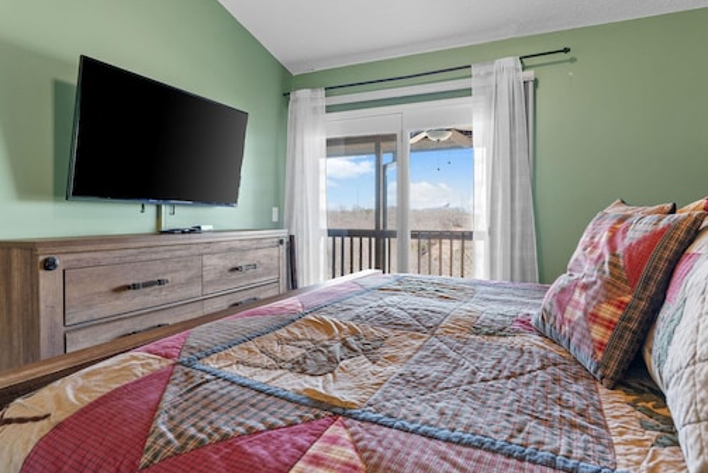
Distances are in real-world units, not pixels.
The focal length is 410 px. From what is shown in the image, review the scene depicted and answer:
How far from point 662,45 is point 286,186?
10.0 ft

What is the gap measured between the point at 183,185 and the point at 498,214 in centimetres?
219

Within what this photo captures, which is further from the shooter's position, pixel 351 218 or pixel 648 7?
pixel 351 218

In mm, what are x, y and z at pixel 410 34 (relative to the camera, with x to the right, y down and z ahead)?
(452, -1605, 3152)

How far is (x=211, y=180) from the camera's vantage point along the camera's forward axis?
9.42 feet

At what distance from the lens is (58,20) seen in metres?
2.17

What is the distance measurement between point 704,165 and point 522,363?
2650mm

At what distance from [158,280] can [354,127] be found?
219cm

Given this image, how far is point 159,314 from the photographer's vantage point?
2.15 meters

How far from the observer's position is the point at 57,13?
2165mm

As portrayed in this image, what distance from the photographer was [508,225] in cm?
295

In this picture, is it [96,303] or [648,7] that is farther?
[648,7]

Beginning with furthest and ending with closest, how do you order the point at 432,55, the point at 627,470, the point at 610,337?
the point at 432,55, the point at 610,337, the point at 627,470

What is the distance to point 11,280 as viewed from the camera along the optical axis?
1.74m

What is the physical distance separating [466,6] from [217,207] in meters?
2.33

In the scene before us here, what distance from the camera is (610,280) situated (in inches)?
35.0

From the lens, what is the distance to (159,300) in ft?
7.01

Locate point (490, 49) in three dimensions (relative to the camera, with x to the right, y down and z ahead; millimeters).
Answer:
(1067, -1453, 3068)

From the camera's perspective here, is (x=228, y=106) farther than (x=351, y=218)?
No

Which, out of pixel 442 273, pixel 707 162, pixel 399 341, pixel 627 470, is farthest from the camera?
pixel 442 273

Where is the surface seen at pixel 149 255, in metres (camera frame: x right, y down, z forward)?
(-1.00, 0.09, 2.08)

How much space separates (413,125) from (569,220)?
1436 mm

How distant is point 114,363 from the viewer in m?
0.86
